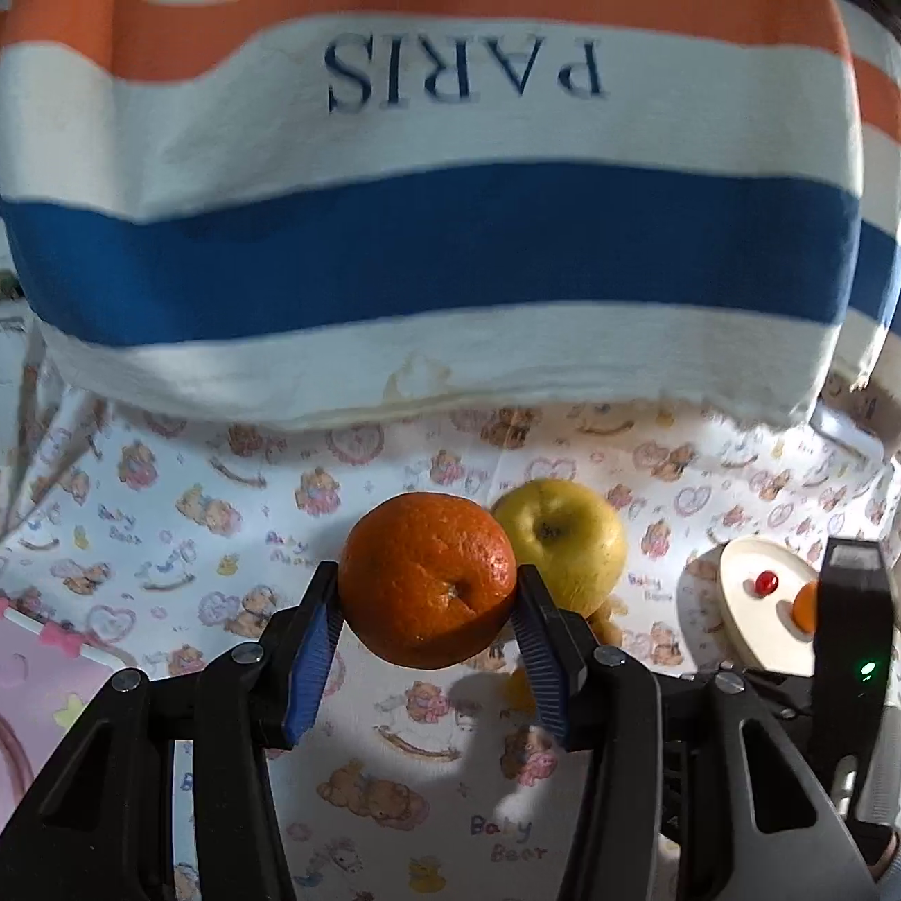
If a portrait-mode effect kept the foreground crisp and blurred the background, which of the yellow apple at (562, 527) or the dimpled orange at (427, 570) would end up sharper?
Answer:
the dimpled orange
If the camera focused exactly on the dimpled orange at (427, 570), would the yellow apple be blurred because it lies in front of the focus or behind the focus?
Answer:
behind the focus
